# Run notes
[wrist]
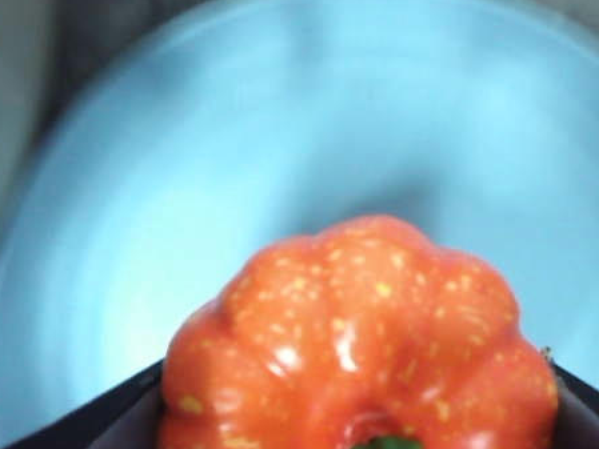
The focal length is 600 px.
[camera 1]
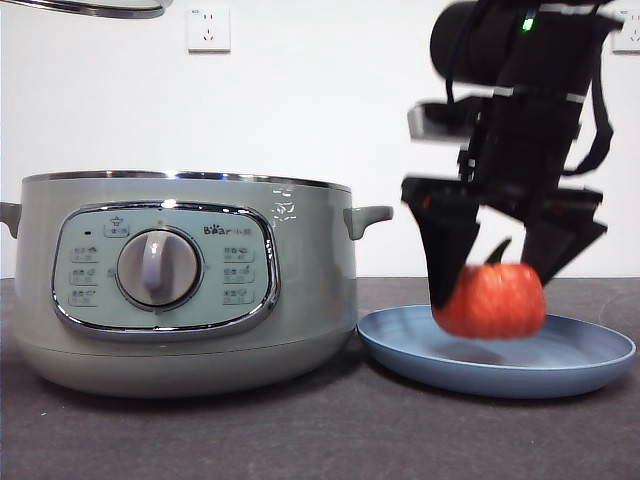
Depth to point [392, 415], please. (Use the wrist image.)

10.6 cm

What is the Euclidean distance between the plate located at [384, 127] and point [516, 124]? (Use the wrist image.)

3.8 cm

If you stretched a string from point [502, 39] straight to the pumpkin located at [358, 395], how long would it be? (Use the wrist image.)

10.7 cm

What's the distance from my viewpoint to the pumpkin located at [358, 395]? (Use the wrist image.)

10.6 cm

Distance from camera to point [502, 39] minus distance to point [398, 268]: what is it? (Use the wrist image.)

4.5 cm

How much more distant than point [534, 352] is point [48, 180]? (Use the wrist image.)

4.8 cm

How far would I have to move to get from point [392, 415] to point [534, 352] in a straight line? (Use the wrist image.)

3.4 cm

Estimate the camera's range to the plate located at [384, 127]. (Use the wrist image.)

17.9 cm

